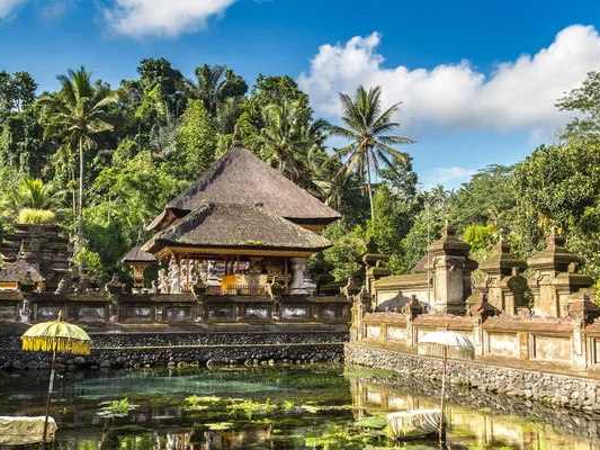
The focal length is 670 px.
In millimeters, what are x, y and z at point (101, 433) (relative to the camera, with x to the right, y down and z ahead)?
(-3352, 3533, 11368)

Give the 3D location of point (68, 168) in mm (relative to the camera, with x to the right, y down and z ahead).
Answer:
(-22223, -5448, 64360)

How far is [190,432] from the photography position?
1158cm

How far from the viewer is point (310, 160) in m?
54.2

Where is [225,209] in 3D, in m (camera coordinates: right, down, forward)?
(-3.04, -0.62, 27.54)

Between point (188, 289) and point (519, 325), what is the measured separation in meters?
16.7

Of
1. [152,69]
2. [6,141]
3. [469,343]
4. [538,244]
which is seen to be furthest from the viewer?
[152,69]

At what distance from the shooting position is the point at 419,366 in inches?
718

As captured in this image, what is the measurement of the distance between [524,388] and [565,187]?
597 inches

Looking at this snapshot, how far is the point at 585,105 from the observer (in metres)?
33.5

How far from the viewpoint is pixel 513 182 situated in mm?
30920

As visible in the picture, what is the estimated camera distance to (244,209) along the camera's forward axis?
91.8 ft

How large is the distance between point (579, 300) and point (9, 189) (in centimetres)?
5256

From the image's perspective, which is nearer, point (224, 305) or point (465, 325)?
point (465, 325)

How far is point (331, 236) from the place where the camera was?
162 feet

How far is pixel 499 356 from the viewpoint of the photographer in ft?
51.6

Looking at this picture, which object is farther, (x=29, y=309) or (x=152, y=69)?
(x=152, y=69)

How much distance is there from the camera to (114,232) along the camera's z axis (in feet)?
164

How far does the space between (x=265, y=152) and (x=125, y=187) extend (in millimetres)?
10822

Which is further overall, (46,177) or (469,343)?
(46,177)

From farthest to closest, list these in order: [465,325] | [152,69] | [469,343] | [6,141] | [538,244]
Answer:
[152,69] → [6,141] → [538,244] → [465,325] → [469,343]

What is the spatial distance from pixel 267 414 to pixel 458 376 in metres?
5.78

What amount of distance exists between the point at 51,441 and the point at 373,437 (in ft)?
16.9
